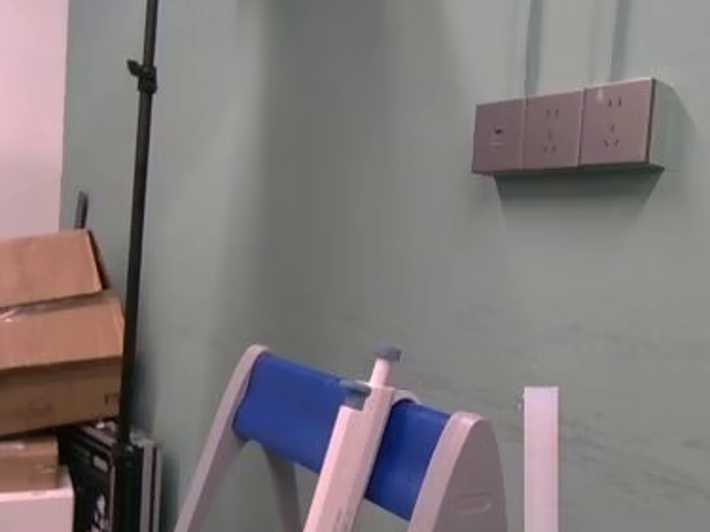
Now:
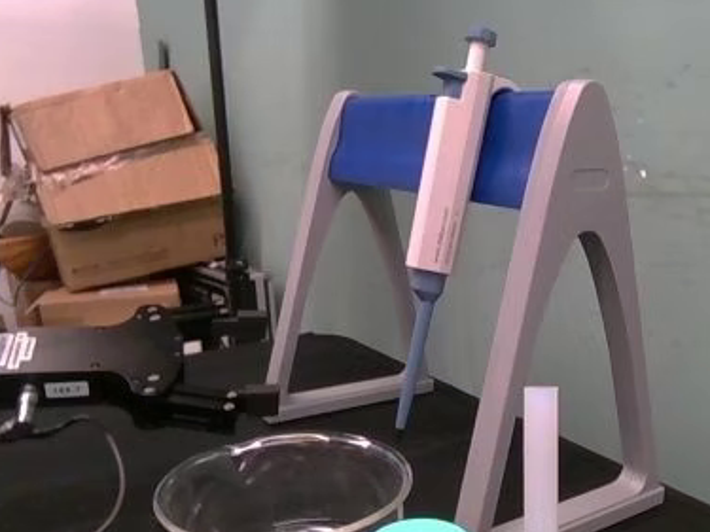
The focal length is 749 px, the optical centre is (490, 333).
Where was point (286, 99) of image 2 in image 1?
[201, 275]
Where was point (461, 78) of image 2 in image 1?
[364, 392]
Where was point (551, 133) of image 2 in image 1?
[442, 461]
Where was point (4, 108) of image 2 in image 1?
out of view
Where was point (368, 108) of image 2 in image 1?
[277, 372]
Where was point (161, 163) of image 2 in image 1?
[62, 320]
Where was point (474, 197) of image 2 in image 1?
[367, 496]
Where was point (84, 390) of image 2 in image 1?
out of view
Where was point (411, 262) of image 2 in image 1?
out of view
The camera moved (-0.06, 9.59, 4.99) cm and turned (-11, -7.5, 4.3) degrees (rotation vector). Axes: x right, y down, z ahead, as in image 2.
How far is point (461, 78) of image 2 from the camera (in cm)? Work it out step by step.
Match in image 1: (364, 392)
Lens distortion: small
Corrected for the turn = (364, 392) rotated by (11, 7.5, -4.3) degrees = (463, 253)
Shift in y = 253 − 78 = 175 px
Pixels from centre = 253 − 333 = -80 px
Depth = (focal length × move down − pixels from centre × move ahead) / shift = (749 × 9.59 − (-80) × 4.99) / 175 = (7182.91 − (-399.2)) / 175 = 7582.11 / 175 = 43.3 cm
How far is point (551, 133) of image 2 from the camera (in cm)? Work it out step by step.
Match in image 1: (442, 461)
Lens distortion: small
Corrected for the turn = (442, 461) rotated by (11, 7.5, -4.3) degrees = (545, 315)
Shift in y = 315 − 133 = 182 px
Pixels from centre = 315 − 333 = -18 px
Depth = (focal length × move down − pixels from centre × move ahead) / shift = (749 × 9.59 − (-18) × 4.99) / 182 = (7182.91 − (-89.82)) / 182 = 7272.73 / 182 = 40.0 cm
